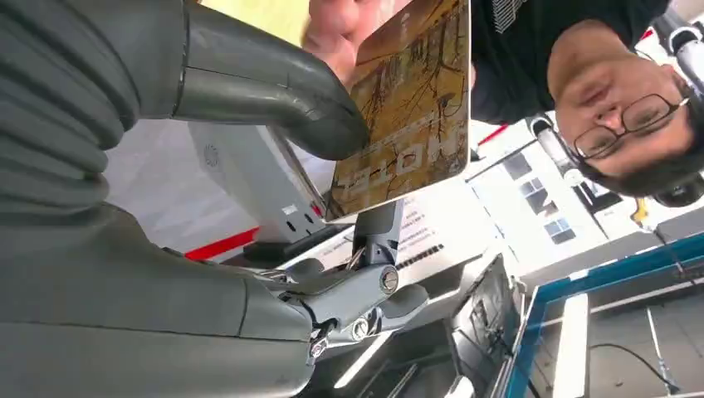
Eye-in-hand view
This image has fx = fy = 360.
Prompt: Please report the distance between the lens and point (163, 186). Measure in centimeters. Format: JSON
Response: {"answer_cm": 275.2}

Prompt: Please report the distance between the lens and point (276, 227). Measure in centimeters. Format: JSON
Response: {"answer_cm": 133.9}

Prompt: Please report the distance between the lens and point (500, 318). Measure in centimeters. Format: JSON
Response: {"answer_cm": 339.6}

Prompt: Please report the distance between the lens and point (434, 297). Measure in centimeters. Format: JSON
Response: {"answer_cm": 598.8}

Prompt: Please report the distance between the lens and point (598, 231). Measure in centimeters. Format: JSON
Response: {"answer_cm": 523.8}

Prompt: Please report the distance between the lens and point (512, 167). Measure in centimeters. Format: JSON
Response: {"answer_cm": 573.0}

